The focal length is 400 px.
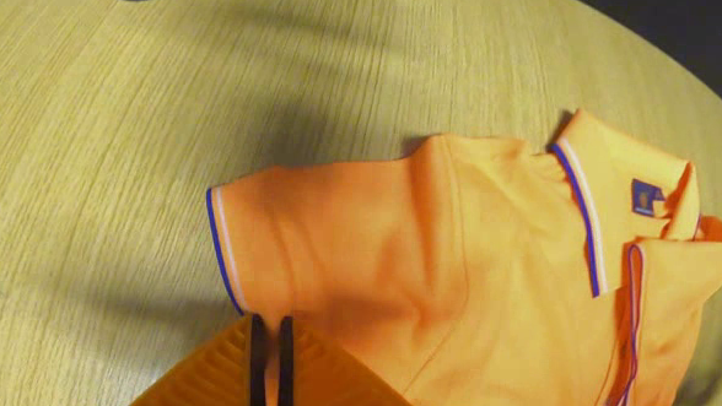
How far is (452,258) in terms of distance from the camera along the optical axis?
0.609 feet

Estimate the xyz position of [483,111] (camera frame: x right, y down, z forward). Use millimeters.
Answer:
(76, -60, 225)

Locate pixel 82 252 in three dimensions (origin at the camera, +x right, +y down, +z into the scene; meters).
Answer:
(-0.125, 0.030, 0.147)

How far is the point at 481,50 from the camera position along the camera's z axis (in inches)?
9.42

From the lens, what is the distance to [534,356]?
18.9cm

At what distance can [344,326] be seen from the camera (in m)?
0.168

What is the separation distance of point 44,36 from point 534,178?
312mm

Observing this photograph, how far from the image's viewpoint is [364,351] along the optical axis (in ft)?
0.544

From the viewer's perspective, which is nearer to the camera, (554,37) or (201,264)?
(201,264)

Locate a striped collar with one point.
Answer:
(592,204)

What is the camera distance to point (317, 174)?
0.183m

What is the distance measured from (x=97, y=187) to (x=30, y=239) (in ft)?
0.159

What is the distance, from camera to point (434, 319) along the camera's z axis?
0.586 ft

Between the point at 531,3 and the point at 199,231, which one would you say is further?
the point at 531,3

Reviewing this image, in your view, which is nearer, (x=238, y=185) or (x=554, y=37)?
(x=238, y=185)

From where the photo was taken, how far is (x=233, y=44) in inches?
7.64

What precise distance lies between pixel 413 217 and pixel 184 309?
0.381 feet

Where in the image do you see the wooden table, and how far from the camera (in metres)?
(65, 142), 0.156 metres

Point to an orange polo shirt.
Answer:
(496, 299)

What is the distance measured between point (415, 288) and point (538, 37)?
9.37 inches
